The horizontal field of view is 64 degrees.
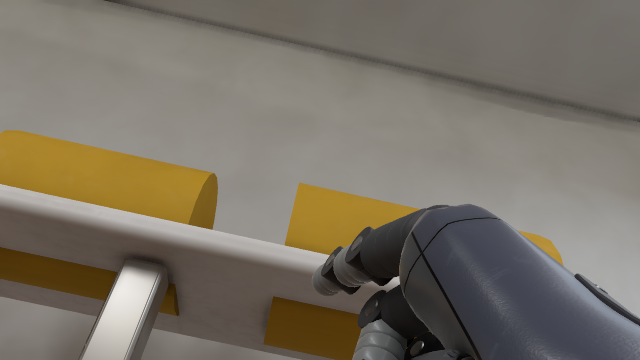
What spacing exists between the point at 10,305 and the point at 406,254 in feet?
5.27

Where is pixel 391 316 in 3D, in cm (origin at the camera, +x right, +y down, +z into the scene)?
(2.4, 4.6, 17.2)

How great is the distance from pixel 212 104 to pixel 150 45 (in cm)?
43.7

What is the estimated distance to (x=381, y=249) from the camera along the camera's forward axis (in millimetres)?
163

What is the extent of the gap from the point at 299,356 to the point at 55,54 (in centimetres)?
163.3

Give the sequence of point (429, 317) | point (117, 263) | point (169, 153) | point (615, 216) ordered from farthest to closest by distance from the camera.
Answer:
point (615, 216)
point (169, 153)
point (117, 263)
point (429, 317)

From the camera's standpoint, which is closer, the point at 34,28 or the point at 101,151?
the point at 101,151

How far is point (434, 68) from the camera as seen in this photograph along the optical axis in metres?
2.35

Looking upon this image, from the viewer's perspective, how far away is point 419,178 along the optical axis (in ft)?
6.45

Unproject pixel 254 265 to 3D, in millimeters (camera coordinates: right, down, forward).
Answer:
(-114, 148, 889)

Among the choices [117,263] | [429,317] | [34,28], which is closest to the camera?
[429,317]

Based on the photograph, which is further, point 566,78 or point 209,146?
point 566,78

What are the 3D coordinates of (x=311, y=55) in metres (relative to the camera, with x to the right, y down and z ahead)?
(-0.039, -0.565, 2.325)

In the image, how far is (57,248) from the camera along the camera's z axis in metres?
0.95

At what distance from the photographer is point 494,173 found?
2.05m

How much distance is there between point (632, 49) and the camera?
212.8cm

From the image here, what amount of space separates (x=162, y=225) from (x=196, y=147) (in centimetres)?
103.6

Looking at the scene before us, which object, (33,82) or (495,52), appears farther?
(495,52)

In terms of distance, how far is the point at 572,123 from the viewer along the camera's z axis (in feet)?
7.61

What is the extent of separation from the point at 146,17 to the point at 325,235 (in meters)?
1.75

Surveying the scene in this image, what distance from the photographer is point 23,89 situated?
1929 mm

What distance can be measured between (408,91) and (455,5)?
1.317 feet

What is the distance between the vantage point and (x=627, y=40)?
6.892 feet
